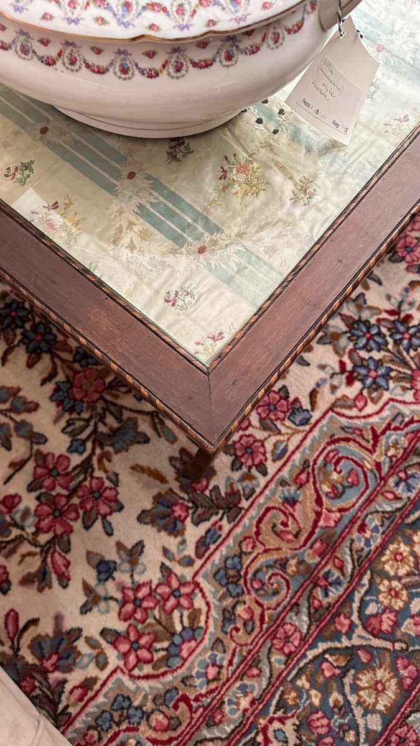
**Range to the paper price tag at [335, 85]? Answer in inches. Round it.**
Around 30 in.

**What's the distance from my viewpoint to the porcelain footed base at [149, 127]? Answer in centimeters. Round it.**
Around 75 cm.

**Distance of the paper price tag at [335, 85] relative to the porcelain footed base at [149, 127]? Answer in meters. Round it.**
Around 0.15 m.

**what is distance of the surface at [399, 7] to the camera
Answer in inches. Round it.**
Around 33 in.

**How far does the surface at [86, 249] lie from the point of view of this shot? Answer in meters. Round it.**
Around 0.76 m.

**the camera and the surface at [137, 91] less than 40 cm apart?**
No.

